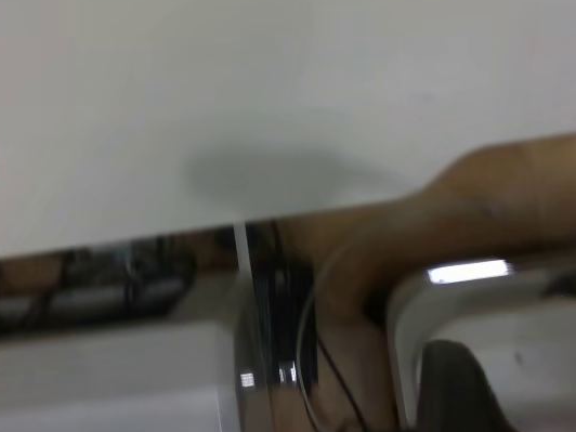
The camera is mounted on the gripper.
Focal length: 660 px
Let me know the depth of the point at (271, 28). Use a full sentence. The point at (271, 28) appears at a camera distance of 42.0 cm.
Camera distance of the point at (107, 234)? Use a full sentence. The distance between the camera and the point at (107, 234) comes out to 43.6 cm.
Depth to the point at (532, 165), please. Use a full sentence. Along the camera's viewing axis, the point at (532, 165) is 119.4 cm out.
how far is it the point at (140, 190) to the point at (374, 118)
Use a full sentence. The estimated distance from the point at (374, 118) to the point at (140, 190) is 15.8 cm.
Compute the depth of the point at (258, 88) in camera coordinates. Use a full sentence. The estimated depth of the point at (258, 88) from the camera is 42.4 cm.
